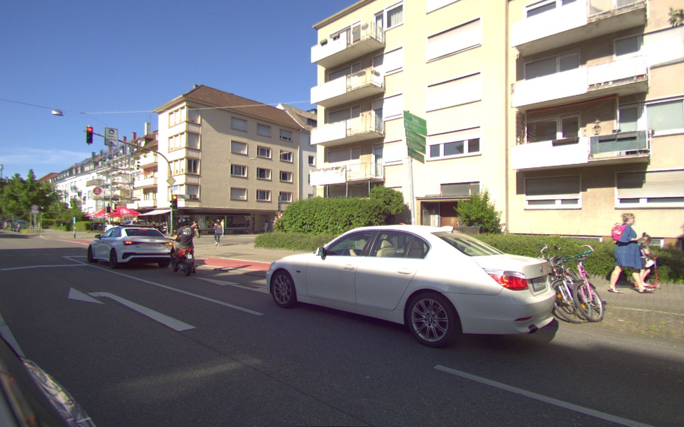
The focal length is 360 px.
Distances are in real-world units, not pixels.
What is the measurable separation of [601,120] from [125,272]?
62.1 ft

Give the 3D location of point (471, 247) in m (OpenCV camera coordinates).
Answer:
(1.60, 0.40, 4.21)

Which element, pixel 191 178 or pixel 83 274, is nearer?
pixel 83 274

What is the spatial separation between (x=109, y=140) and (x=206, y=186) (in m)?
21.5

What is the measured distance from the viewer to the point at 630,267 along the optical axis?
24.8ft

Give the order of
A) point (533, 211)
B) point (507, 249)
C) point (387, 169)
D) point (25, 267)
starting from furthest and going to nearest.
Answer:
point (387, 169)
point (533, 211)
point (25, 267)
point (507, 249)

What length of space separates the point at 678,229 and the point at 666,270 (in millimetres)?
7454

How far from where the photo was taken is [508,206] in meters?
17.5

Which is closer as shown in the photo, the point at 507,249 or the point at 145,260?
the point at 507,249

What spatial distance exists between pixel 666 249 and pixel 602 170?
738 cm

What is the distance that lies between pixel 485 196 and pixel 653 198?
20.4ft

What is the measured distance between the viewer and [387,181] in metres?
21.8

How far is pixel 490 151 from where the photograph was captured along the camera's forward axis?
1780cm

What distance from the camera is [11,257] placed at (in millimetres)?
13946

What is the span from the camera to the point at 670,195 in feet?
45.8

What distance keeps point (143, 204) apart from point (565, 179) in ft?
156

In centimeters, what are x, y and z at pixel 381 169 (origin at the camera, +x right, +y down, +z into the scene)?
(284, -261, 2243)

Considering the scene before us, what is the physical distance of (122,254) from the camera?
441 inches

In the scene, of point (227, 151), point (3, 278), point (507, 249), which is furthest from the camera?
point (227, 151)

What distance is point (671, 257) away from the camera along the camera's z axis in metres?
8.50

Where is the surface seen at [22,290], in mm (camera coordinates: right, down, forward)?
(-6524, 1579, 7370)

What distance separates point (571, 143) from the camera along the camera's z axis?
47.7 ft

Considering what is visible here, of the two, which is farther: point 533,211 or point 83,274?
point 533,211
